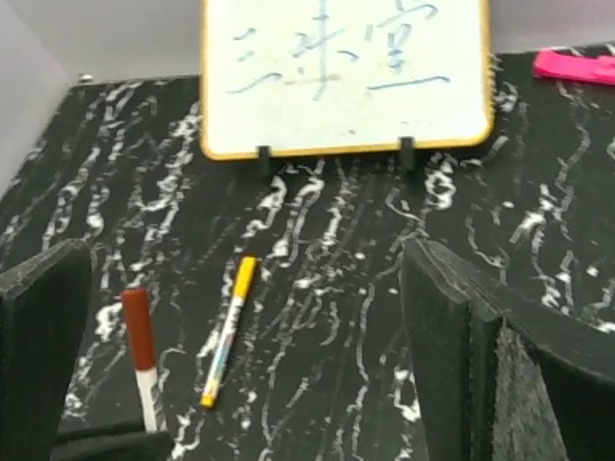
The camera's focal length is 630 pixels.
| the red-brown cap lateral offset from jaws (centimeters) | 6 left |
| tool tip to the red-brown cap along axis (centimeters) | 6 |
